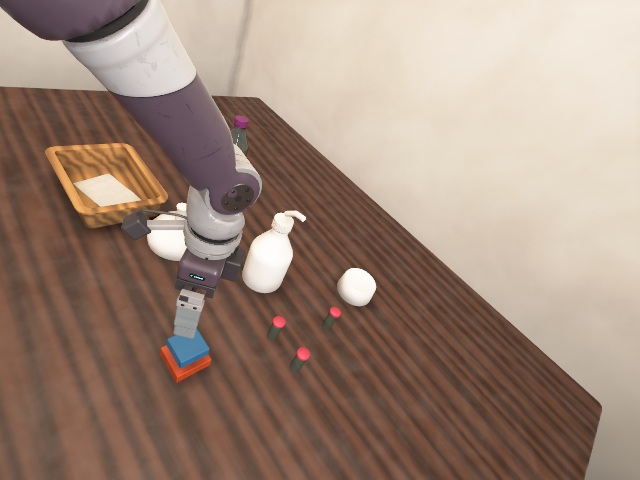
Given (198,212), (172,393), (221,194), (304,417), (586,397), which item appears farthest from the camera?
(586,397)

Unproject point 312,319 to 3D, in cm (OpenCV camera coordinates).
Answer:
(-1.7, 18.2, 79.9)

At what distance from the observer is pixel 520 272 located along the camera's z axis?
3.967ft

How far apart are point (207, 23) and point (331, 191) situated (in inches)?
47.90

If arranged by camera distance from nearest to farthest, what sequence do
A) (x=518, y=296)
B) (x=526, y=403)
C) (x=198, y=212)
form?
(x=198, y=212) < (x=526, y=403) < (x=518, y=296)

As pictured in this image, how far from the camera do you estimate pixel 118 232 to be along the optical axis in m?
0.781

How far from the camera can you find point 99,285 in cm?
67.4

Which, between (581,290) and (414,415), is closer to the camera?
(414,415)

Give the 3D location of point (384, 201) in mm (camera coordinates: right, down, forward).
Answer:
(284, -169, 1531)

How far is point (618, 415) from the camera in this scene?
1108mm

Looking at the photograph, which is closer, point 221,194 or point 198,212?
point 221,194

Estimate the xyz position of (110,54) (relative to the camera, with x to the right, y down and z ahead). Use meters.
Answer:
(-0.133, -0.118, 0.221)

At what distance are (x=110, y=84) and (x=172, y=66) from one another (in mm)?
44

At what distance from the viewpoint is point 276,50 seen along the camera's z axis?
5.792ft

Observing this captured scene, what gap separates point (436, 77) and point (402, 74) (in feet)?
0.467

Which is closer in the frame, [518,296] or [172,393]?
[172,393]

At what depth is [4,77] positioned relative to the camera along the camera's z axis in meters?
1.398

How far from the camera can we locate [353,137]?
5.130 ft

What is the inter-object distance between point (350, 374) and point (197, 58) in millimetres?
1816

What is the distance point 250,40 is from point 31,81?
3.354ft

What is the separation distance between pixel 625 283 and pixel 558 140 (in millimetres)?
461

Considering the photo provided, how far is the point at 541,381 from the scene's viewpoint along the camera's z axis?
3.026 ft

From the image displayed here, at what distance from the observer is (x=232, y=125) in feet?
4.377
